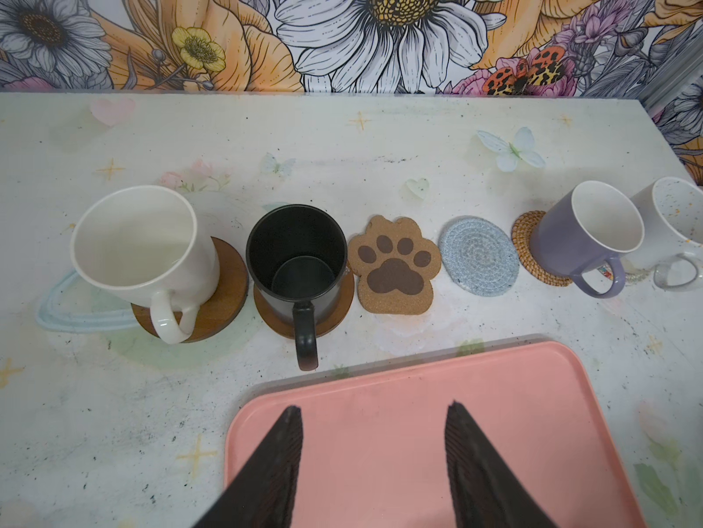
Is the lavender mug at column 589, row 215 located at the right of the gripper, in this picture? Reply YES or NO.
YES.
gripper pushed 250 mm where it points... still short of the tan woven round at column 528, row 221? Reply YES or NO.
YES.
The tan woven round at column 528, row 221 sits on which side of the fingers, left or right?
Right, that's it.
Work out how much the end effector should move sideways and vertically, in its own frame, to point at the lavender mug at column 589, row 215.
You'd move 27.3 cm right and 4.0 cm down.
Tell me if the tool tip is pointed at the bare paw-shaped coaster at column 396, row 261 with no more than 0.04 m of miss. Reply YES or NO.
NO.
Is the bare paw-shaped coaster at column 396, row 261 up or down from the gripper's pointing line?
Go down.
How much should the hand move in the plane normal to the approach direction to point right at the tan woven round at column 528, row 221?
Shift 21.6 cm right and 6.2 cm down.
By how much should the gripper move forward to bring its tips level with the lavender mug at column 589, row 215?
29.7 cm forward.
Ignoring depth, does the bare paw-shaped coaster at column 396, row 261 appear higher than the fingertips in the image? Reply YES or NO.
YES.
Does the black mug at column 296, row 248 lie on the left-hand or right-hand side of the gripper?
My answer: left.
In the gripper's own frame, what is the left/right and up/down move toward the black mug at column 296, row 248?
Go 8.4 cm left and 4.6 cm down.
